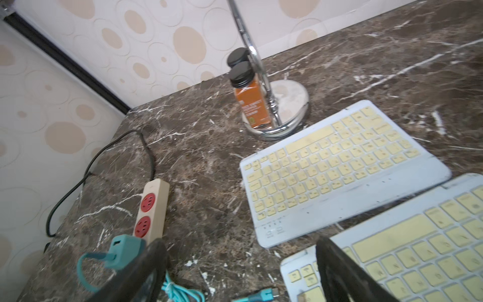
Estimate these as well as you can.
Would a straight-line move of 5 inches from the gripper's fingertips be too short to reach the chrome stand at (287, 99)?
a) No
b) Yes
b
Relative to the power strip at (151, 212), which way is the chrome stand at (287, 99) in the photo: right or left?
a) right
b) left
a
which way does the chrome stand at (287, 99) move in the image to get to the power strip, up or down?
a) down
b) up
a
